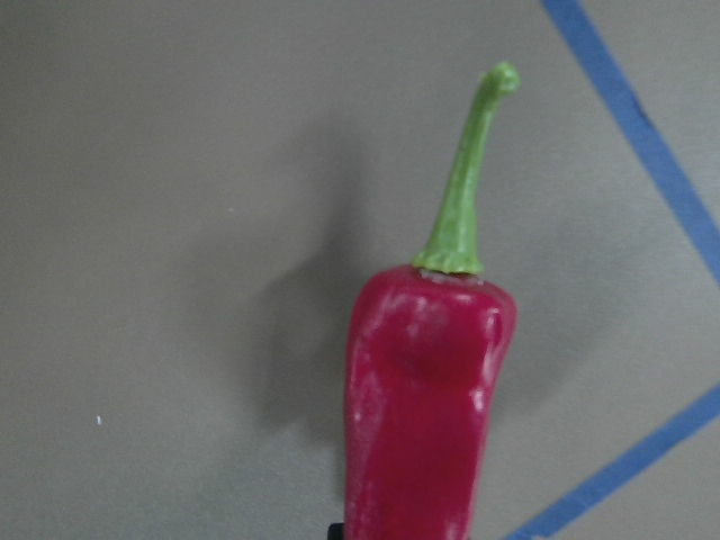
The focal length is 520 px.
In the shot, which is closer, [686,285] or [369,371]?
[369,371]

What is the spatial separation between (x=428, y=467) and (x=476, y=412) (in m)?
0.02

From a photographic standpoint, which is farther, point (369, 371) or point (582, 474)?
point (582, 474)

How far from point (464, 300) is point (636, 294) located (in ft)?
0.24

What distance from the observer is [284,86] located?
15.6 cm

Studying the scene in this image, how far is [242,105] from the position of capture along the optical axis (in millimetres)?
156

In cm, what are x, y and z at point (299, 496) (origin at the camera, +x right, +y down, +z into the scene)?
(-1.9, 7.2, 16.8)

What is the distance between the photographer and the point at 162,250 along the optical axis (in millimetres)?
159

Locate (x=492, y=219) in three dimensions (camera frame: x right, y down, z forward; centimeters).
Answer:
(4.1, -1.6, 16.1)

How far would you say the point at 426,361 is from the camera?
12.7cm

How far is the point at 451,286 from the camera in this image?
131 mm

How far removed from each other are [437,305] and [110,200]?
4.06 inches

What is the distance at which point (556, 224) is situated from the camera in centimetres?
16.2

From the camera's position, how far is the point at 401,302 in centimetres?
12.7

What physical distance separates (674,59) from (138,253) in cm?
17.3

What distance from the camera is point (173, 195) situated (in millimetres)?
158

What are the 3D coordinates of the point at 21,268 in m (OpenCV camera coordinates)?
(-0.103, -0.001, 0.159)

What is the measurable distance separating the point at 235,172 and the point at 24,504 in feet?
0.41

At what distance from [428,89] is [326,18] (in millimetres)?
36

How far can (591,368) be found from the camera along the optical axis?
0.17 metres
